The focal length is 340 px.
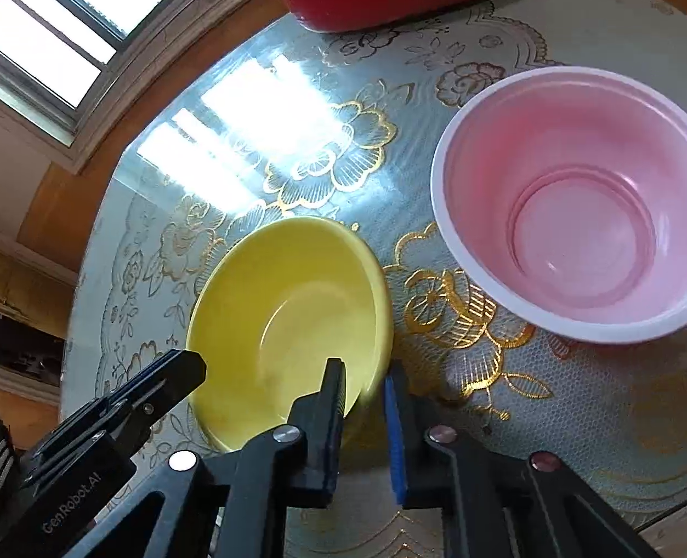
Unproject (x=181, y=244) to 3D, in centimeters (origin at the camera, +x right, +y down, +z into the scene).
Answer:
(-16.0, -3.4, 30.6)

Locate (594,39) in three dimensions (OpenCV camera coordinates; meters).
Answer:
(0.192, -0.189, 0.157)

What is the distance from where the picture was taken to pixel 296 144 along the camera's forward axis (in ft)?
0.876

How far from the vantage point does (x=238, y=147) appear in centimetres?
32.1

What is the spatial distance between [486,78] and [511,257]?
5.81 inches

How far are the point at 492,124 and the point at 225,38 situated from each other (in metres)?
1.271

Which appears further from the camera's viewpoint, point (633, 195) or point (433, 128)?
point (433, 128)

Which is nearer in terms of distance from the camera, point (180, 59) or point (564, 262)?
point (564, 262)

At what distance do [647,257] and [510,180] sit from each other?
0.075 metres

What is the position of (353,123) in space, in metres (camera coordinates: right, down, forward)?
(0.006, -0.120, 0.242)

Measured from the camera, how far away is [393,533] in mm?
124

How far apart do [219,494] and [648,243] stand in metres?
0.180

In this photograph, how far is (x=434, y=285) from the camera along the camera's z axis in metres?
0.162

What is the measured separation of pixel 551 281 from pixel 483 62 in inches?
7.12

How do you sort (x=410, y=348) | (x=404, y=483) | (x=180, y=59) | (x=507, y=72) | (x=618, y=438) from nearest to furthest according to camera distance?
1. (x=404, y=483)
2. (x=618, y=438)
3. (x=410, y=348)
4. (x=507, y=72)
5. (x=180, y=59)

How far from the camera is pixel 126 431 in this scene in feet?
0.328

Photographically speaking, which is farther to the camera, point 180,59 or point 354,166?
point 180,59

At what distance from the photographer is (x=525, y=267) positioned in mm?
136

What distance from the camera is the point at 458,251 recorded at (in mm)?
99

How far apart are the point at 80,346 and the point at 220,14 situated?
3.691 feet

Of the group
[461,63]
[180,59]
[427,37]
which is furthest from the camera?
[180,59]

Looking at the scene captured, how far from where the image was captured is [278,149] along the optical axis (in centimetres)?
27.8

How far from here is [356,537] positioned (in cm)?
13.1
